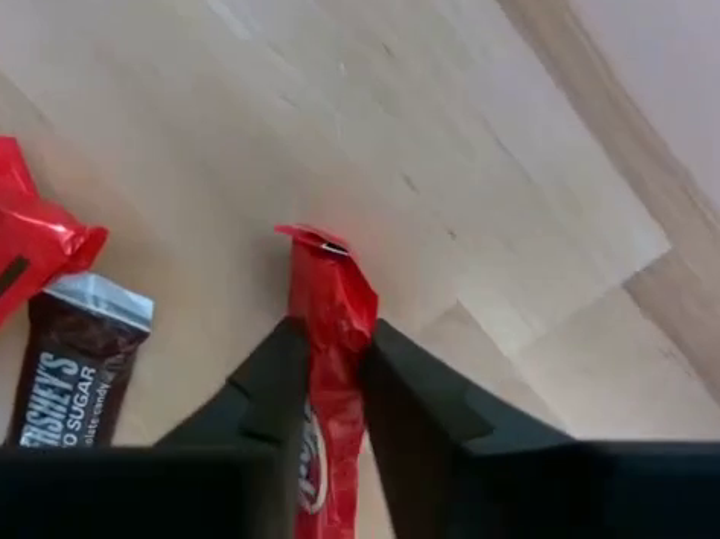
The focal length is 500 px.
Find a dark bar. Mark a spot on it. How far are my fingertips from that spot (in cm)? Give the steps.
Where the fingertips would meet: pixel (343, 347), depth ≈ 10.9 cm
Dark bar: pixel (79, 378), depth ≈ 11.9 cm
Ahead = object depth − fingertip depth = 11.9 − 10.9 = 1.0 cm
Right of the fingertips ≈ -6.3 cm
Down from the fingertips ≈ 1.0 cm
Distance = √(ahead² + right² + down²) = √(1.0² + (-6.3)² + 1.0²) = 6.5 cm
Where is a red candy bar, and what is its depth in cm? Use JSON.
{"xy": [329, 334], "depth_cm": 9.7}
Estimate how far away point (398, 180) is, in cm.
11.0
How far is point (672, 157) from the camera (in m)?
0.104
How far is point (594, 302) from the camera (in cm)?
11.5
